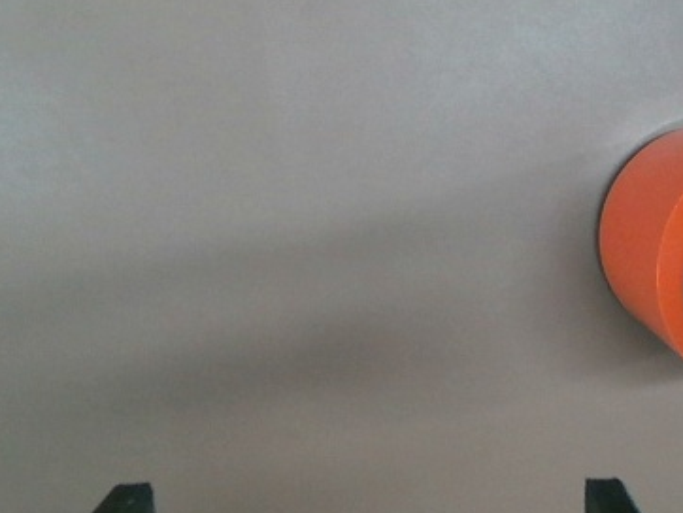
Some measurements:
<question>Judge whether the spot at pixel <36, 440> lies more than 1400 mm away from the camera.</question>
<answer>No</answer>
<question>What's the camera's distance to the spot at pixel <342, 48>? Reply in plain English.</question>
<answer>Approximately 605 mm.</answer>
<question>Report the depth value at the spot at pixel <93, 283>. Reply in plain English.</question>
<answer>Looks like 672 mm.</answer>
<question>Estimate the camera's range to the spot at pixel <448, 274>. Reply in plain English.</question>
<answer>It's 630 mm away.</answer>
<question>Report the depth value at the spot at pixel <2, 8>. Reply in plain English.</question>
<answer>Close to 634 mm.</answer>
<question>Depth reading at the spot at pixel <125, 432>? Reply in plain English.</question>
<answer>Its depth is about 697 mm.</answer>
